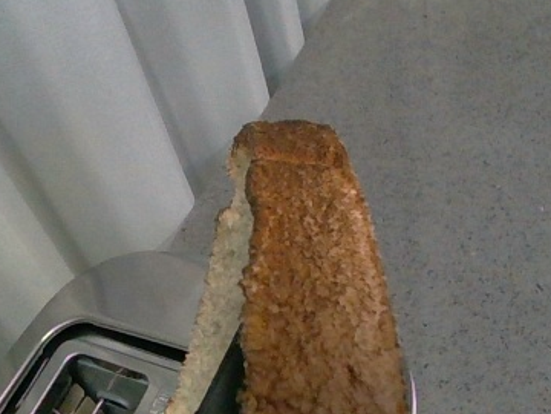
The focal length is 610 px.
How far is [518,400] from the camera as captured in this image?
0.364m

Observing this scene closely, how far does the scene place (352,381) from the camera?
70 millimetres

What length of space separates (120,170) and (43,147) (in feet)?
0.196

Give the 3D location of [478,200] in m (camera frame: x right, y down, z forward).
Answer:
(0.149, -0.005, 0.468)

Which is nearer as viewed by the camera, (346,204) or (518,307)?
(346,204)

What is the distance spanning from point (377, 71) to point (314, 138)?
0.531 m

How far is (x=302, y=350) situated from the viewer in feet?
0.236

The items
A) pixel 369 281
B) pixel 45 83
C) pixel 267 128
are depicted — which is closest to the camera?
pixel 369 281

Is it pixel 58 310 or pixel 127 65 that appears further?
pixel 127 65

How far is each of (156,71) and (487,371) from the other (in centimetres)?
34.5

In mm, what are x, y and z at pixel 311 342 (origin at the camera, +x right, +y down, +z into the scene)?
(4, 16, 72)

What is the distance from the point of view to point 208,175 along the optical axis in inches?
22.53

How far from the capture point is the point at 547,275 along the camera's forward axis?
1.358 feet

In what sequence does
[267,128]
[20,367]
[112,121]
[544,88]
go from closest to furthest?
[267,128] < [20,367] < [112,121] < [544,88]

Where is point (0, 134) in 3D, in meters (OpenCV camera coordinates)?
(-0.187, -0.050, 0.398)

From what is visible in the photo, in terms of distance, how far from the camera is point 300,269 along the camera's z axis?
3.09 inches

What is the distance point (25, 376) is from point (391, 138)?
383mm

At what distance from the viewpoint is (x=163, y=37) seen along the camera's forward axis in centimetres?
50.4

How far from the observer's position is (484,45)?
1.955 ft

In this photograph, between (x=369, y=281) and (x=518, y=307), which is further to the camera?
(x=518, y=307)

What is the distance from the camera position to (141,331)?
0.230 meters

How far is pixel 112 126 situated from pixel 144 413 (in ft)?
0.872

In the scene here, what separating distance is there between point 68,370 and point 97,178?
241 millimetres
